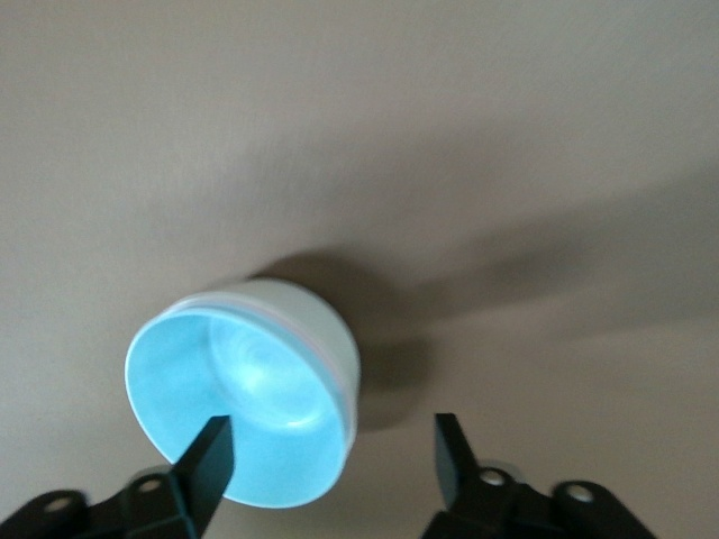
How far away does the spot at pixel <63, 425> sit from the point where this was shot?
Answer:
33.3 centimeters
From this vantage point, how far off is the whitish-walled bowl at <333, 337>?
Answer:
20.5 centimeters
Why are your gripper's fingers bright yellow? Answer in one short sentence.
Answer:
The gripper's fingers are black, not yellow.
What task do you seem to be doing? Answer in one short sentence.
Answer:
I seem to be reaching to grasp a round container by its rim.
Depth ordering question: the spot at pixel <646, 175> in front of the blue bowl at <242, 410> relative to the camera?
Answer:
yes
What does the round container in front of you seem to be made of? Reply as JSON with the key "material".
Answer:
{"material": "plastic"}
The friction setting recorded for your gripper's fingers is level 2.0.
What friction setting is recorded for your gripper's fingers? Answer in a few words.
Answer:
Level 2.0
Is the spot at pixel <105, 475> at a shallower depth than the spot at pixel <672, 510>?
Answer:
no
